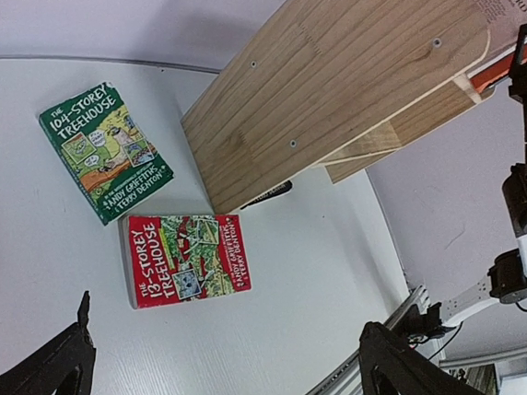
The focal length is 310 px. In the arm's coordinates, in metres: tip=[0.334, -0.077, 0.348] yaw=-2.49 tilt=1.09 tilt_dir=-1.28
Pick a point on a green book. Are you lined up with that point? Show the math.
Green book: pixel (118, 168)
Going straight down, the gripper lands at: (79, 338)
Gap right in the picture ~ 0.010 m
Gap up in the picture ~ 0.244 m
Picture right, in the arm's axes = (cos(yaw), sin(yaw)) = (cos(-2.49), sin(-2.49)) = (-0.795, -0.606)
Picture up, in the arm's axes = (-sin(yaw), cos(yaw)) = (0.606, -0.795)
Move = gap right * picture right + gap up * picture up = 0.010 * (-0.795, -0.606) + 0.244 * (0.606, -0.795) = (0.140, -0.200) m
Target = tip + move = (0.334, -0.077) + (0.140, -0.200) = (0.474, -0.277) m
Distance to move = sqrt(0.140**2 + (-0.200)**2) = 0.244 m
Lined up (within 0.02 m)? 0.244 >= 0.02, so no
